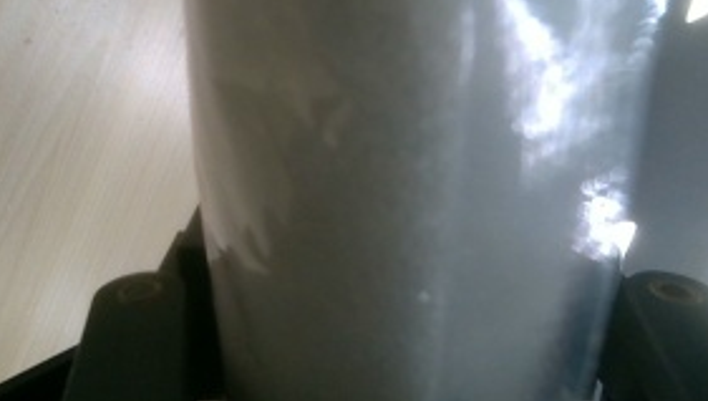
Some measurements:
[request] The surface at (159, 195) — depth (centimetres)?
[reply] ~38.5 centimetres
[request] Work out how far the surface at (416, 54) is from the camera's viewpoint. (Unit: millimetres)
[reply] ~54 millimetres
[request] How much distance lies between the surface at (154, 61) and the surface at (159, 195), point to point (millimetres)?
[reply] ~107 millimetres
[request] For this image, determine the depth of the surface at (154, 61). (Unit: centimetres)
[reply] ~31.6 centimetres
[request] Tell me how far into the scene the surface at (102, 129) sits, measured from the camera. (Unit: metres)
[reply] ~0.290 metres
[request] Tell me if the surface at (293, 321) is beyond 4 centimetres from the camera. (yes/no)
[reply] Yes
